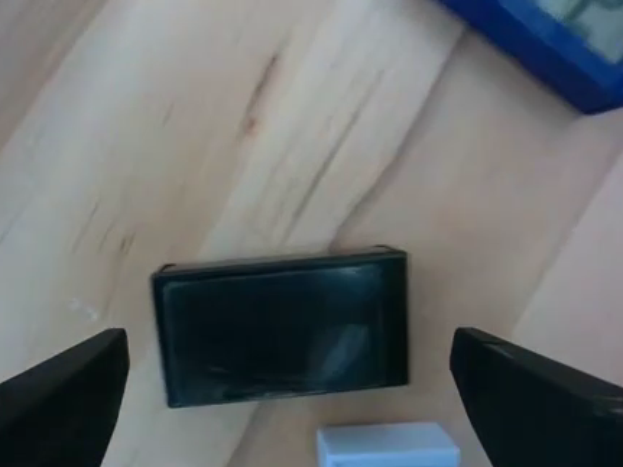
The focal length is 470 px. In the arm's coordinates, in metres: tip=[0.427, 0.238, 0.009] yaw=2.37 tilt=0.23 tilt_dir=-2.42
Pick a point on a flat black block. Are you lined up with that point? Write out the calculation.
Flat black block: at (281, 326)
Going straight down, the gripper lands at: (292, 344)
Offset right in the image ≈ -0.003 m
Offset up in the image ≈ 0.004 m
Image right, in the arm's axes = (cos(yaw), sin(yaw)) = (cos(2.37), sin(2.37)) = (-0.717, 0.697)
Image up, in the arm's axes = (-sin(yaw), cos(yaw)) = (-0.697, -0.717)
Move = offset right × image right + offset up × image up = -0.003 × (-0.717, 0.697) + 0.004 × (-0.697, -0.717) = (-0.001, -0.005) m
Target = tip + move = (0.427, 0.238) + (-0.001, -0.005) = (0.426, 0.233) m
Distance to move = √((-0.001)² + (-0.005)²) = 0.005 m
Lined up (within 0.02 m)? 0.005 < 0.02, so yes
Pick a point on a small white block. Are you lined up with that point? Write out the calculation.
Small white block: at (388, 466)
Going straight down, the gripper lands at: (292, 344)
Offset right in the image ≈ 0.024 m
Offset up in the image ≈ -0.032 m
Image right, in the arm's axes = (cos(yaw), sin(yaw)) = (cos(2.37), sin(2.37)) = (-0.717, 0.697)
Image up, in the arm's axes = (-sin(yaw), cos(yaw)) = (-0.697, -0.717)
Move = offset right × image right + offset up × image up = 0.024 × (-0.717, 0.697) + (-0.032) × (-0.697, -0.717) = (0.005, 0.040) m
Target = tip + move = (0.427, 0.238) + (0.005, 0.040) = (0.432, 0.278) m
Distance to move = √(0.005² + 0.040²) = 0.040 m
Lined up (within 0.02 m)? 0.040 ≥ 0.02, so no
